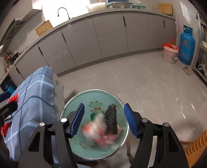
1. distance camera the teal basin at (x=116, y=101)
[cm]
around 22.9 cm
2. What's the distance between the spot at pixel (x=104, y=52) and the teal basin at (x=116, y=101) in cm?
around 100.1 cm
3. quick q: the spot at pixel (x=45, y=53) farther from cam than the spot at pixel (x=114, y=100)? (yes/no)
yes
